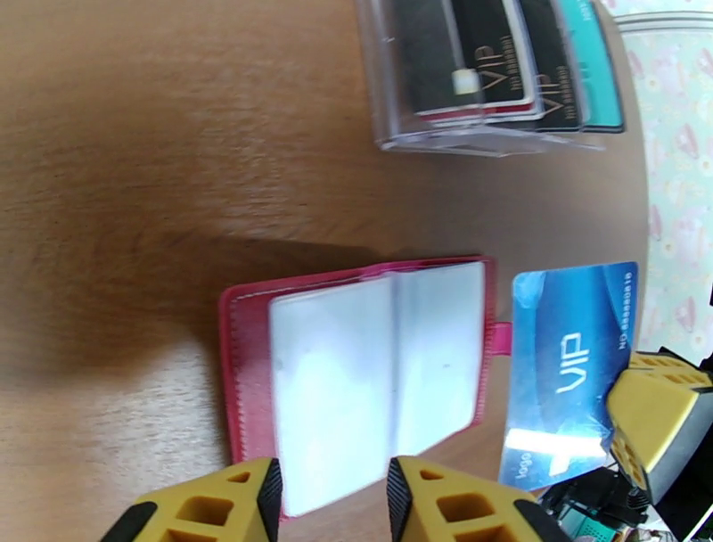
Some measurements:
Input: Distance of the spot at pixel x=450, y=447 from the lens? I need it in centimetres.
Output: 20.8
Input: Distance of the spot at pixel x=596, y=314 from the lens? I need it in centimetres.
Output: 10.7
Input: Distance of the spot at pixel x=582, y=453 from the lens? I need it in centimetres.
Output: 11.5
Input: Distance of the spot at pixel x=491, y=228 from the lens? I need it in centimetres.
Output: 19.7
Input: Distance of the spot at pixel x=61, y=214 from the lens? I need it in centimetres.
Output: 9.4
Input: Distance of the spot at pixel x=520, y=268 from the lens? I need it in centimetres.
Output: 21.8
